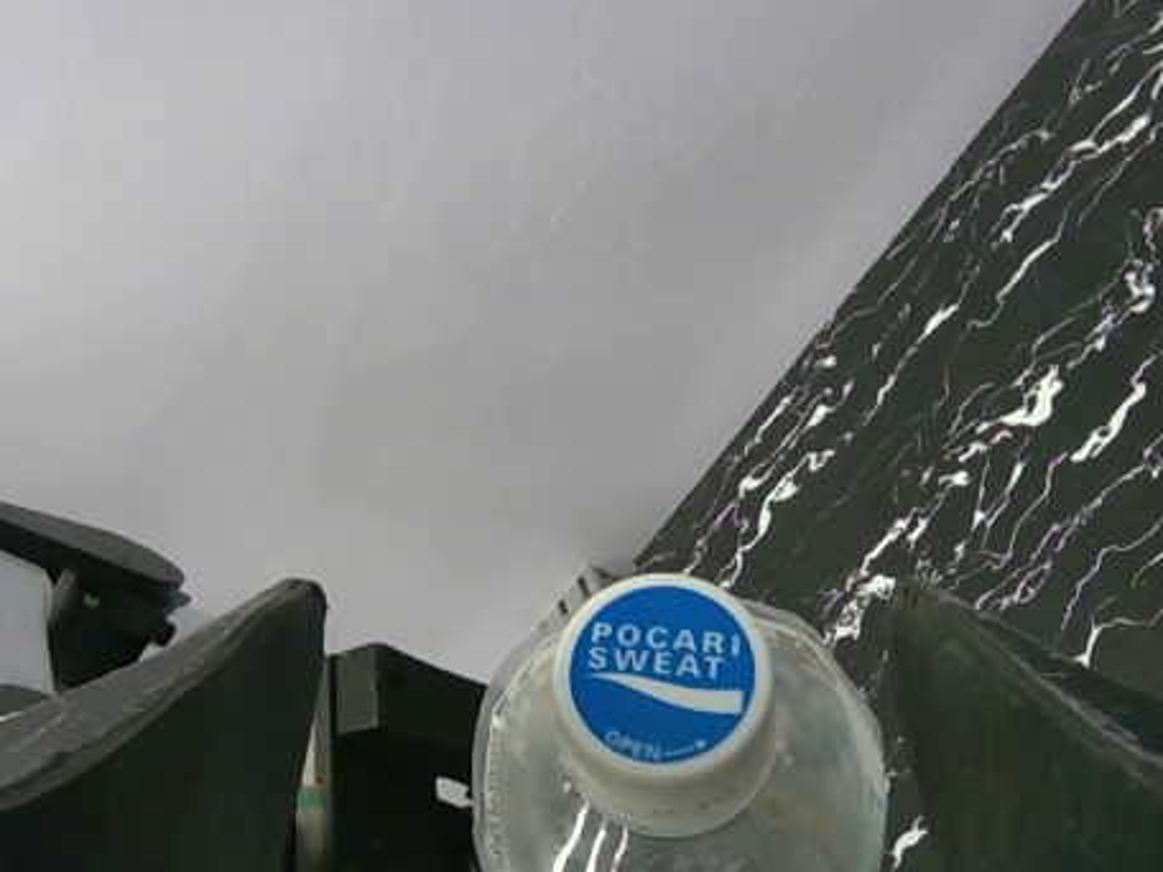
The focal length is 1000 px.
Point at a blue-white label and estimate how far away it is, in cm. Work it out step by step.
Location: (659, 671)
Endpoints: (570, 674), (756, 674)
Span in the image = 756 - 570 = 186 px
Real span ~ 2.4 cm
Distance from the camera = focal length * real span / span in the image = 1000 * 2.4 / 186 = 12.9 cm
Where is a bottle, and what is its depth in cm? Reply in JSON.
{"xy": [677, 784], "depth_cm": 12.8}
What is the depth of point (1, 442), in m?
0.734
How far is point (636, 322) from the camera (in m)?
0.798
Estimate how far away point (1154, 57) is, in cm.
62.9
